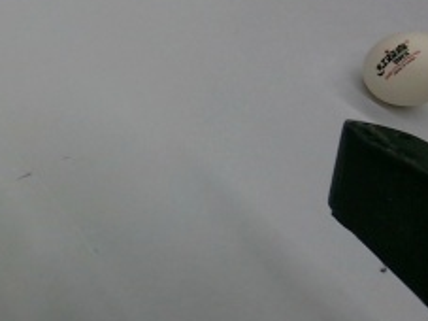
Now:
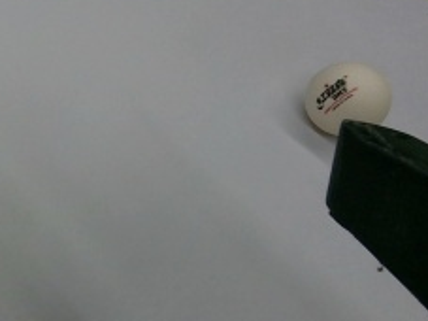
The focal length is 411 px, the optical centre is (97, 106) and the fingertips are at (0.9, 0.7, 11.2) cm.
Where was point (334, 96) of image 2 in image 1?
[395, 60]
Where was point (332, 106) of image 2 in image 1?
[394, 71]
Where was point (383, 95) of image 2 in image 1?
out of view
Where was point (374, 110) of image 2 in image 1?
out of view
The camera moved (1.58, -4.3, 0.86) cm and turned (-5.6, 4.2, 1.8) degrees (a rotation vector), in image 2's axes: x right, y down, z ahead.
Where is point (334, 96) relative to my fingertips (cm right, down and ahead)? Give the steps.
Same point in image 1: (395, 60)
Lens distortion: small
With the camera's turn undone = (395, 60) rotated by (5.6, -4.2, -1.8) degrees = (354, 13)
Disparity in y = 13 - 96 = -83 px
Pixels from centre = 13 - 106 = -93 px
Depth = (focal length * move down - pixels from centre * move ahead) / disparity = (411 * (-4.3) - (-93) * 0.86) / (-83) = (-1767.3 - (-79.98)) / (-83) = -1687.32 / (-83) = 20.3 cm
Right of the camera = (x - centre x) * depth / focal length = (334 - 97) * 20.3 / 411 = 11.7 cm
Down from the camera = (y - centre y) * depth / focal length = (96 - 106) * 20.3 / 411 = -0.5 cm
Offset = (right, down, depth) - fingertips = (11.7, -0.5, 20.3) - (0.9, 0.7, 11.2) = (10.8, -1.2, 9.1) cm
Between the fingers? no
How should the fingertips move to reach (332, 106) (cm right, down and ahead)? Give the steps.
Same point in image 1: (394, 71)
Lens distortion: small
With the camera's turn undone = (394, 71) rotated by (5.6, -4.2, -1.8) degrees = (352, 24)
Disparity in y = 24 - 106 = -82 px
Pixels from centre = 24 - 106 = -82 px
Depth = (focal length * move down - pixels from centre * move ahead) / disparity = (411 * (-4.3) - (-82) * 0.86) / (-82) = (-1767.3 - (-70.52)) / (-82) = -1696.78 / (-82) = 20.7 cm
Right of the camera = (x - centre x) * depth / focal length = (332 - 97) * 20.7 / 411 = 11.8 cm
Down from the camera = (y - centre y) * depth / focal length = (106 - 106) * 20.7 / 411 = 0.0 cm
Offset = (right, down, depth) - fingertips = (11.8, 0.0, 20.7) - (0.9, 0.7, 11.2) = (10.9, -0.7, 9.5) cm
Between the fingers? no
